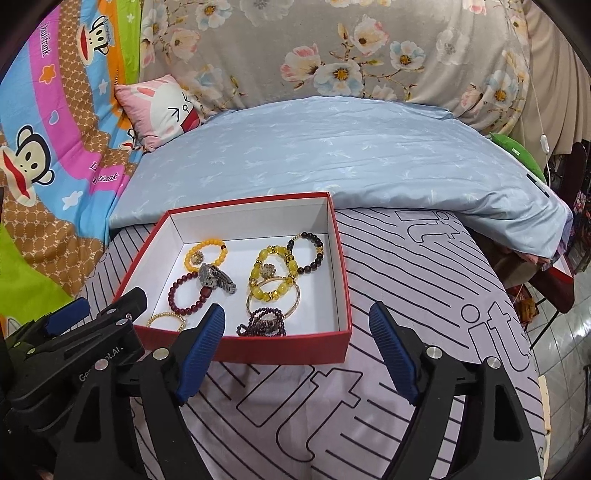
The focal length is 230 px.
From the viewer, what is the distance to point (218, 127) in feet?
2.45

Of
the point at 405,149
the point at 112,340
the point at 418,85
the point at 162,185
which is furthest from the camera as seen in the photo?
the point at 418,85

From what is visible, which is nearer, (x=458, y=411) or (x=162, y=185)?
(x=458, y=411)

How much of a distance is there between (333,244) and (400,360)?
18.0 cm

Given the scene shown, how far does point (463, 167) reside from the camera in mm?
399

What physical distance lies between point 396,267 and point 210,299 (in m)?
0.22

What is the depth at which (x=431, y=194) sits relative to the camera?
321 millimetres

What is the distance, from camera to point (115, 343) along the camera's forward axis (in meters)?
0.07

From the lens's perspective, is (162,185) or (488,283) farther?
(162,185)

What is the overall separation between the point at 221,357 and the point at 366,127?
0.69 m

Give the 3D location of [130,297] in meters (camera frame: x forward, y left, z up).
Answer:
(0.124, 0.114, -0.033)

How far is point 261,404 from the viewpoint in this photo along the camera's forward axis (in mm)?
163

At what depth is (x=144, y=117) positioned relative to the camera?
0.62 metres

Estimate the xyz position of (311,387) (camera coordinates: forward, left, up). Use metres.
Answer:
(0.172, -0.012, -0.120)

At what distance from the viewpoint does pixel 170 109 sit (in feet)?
2.29

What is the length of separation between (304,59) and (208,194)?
82.1 centimetres

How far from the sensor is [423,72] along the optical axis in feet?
2.23
